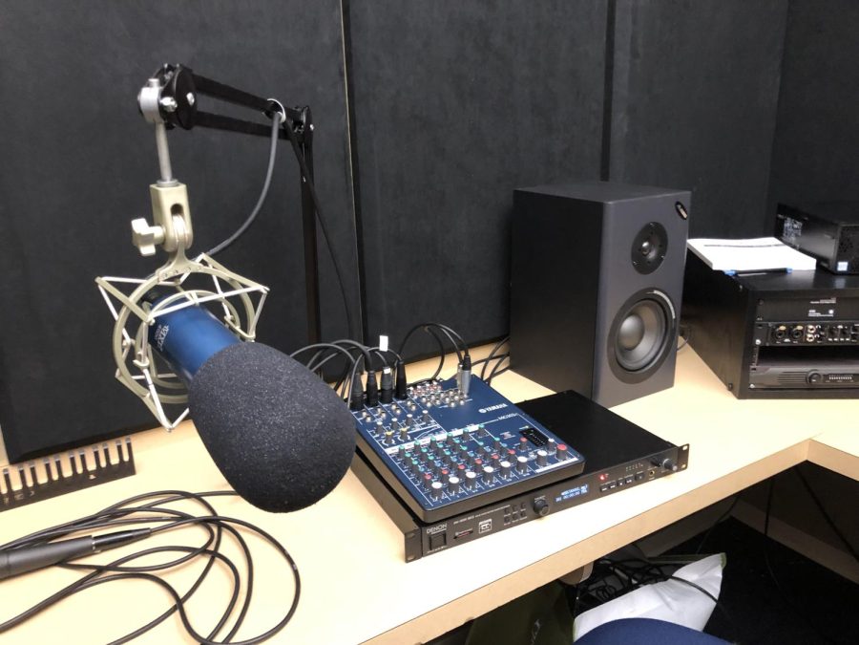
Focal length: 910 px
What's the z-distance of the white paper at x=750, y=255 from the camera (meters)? About 1.75 m from the camera.
